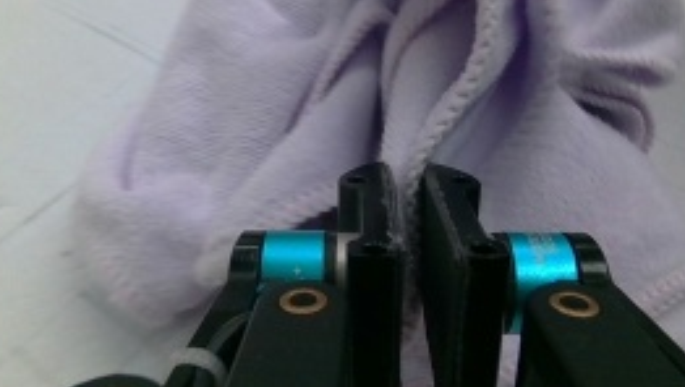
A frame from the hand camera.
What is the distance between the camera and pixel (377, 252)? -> I'd say 7.9 cm.
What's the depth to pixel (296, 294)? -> I'd say 7.2 cm.
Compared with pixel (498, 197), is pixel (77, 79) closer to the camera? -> nope
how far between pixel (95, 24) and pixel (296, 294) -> Approximately 20.3 cm.
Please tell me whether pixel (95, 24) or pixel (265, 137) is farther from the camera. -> Pixel (95, 24) is farther.
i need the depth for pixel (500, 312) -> It's roughly 7.8 cm from the lens.
